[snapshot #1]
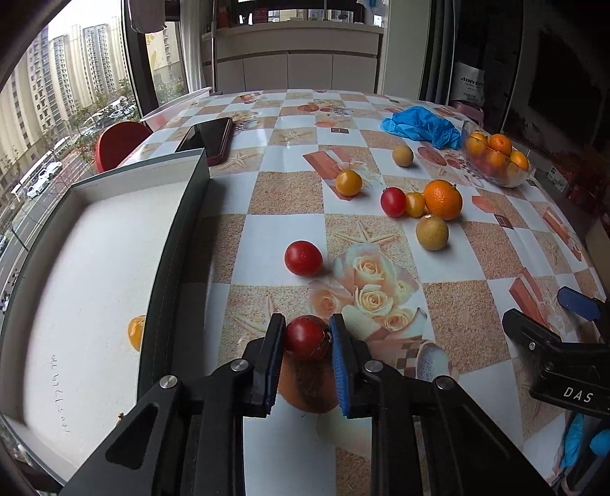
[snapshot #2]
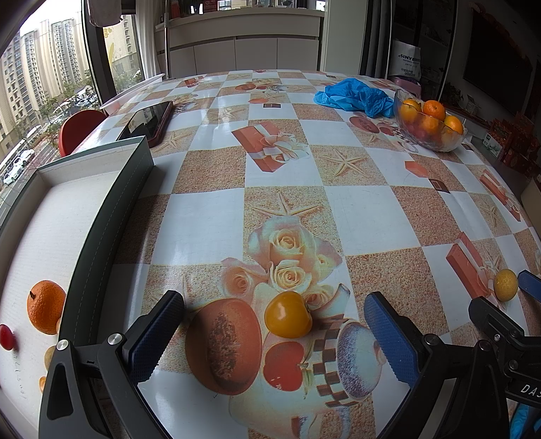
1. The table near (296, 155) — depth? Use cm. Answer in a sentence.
From the viewpoint of this photo, the table near (296, 155) is 20.2 centimetres away.
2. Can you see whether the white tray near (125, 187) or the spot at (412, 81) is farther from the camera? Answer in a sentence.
Between the spot at (412, 81) and the white tray near (125, 187), the one that lies farther from the camera is the spot at (412, 81).
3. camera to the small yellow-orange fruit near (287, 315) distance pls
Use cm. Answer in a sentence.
In camera coordinates, the small yellow-orange fruit near (287, 315) has a depth of 9.0 centimetres.
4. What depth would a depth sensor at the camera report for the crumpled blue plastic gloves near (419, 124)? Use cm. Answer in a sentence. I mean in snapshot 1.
Judging by eye, the crumpled blue plastic gloves near (419, 124) are 27.9 centimetres from the camera.
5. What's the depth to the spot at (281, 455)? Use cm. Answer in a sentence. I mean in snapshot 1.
Along the camera's viewing axis, the spot at (281, 455) is 8.5 centimetres out.
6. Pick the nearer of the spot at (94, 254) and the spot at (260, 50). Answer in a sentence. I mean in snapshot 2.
When the spot at (94, 254) and the spot at (260, 50) are compared by distance to the camera, the closer is the spot at (94, 254).
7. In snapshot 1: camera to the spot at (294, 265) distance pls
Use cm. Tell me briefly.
The scene depth at the spot at (294, 265) is 13.9 centimetres.
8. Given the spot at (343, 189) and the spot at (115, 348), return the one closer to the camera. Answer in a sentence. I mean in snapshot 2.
Measured from the camera, the closer of the spot at (343, 189) and the spot at (115, 348) is the spot at (115, 348).
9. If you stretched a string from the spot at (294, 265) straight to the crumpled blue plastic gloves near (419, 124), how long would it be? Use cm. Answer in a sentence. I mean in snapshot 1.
The crumpled blue plastic gloves near (419, 124) lie at a distance from the spot at (294, 265) of about 30.5 centimetres.
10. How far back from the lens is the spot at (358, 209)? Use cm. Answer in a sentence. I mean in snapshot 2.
Judging by eye, the spot at (358, 209) is 15.6 centimetres from the camera.
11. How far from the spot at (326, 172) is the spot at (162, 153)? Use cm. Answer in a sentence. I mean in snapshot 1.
The straight-line distance between the spot at (162, 153) and the spot at (326, 172) is 25.3 centimetres.
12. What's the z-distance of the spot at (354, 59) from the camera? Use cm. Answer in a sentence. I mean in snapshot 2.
The picture puts the spot at (354, 59) at a depth of 110.3 centimetres.
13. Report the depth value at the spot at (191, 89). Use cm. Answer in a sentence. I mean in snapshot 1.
The spot at (191, 89) lies at roughly 114.1 centimetres from the camera.
